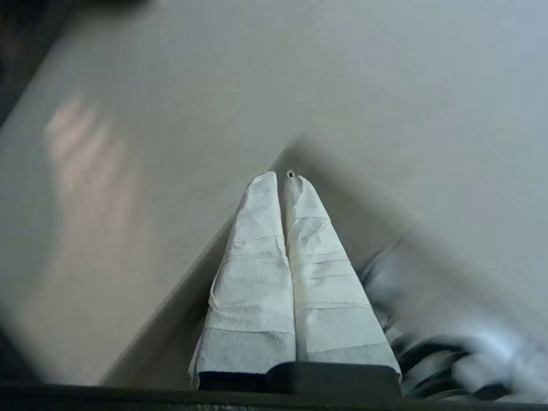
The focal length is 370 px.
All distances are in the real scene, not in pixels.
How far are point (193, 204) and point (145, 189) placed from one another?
58mm

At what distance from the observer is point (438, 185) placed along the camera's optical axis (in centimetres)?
36.6

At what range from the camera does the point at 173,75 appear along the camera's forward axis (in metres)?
0.391

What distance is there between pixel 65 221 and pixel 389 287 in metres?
0.356

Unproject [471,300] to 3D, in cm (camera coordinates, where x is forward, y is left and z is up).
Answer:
(35.9, -18.3, -8.9)

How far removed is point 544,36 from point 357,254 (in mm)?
256

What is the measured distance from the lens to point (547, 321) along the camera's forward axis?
1.157 feet

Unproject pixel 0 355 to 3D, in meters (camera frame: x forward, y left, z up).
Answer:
(0.408, 0.327, -0.180)

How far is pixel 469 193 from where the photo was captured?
36.1 centimetres

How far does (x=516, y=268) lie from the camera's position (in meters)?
0.354

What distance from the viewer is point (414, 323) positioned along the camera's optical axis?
36.5 centimetres

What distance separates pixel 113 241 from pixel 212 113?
17.9cm

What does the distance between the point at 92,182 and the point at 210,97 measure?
0.163 metres

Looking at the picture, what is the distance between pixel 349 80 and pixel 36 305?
42.7 cm

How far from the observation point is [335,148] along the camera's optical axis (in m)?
0.376

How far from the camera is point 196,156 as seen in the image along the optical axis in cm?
38.9

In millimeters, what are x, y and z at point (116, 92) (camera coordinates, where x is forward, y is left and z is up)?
(397, 176, 127)

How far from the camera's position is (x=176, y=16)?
39.2cm
